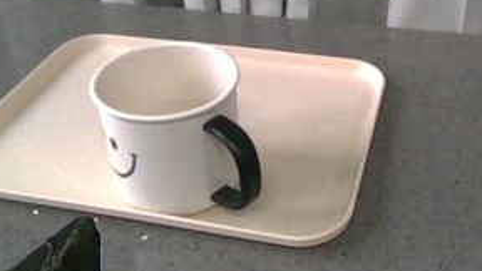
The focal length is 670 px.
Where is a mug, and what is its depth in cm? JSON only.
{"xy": [178, 148], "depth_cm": 40.3}
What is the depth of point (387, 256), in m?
0.413
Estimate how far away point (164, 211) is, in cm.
43.8
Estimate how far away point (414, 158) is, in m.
0.495
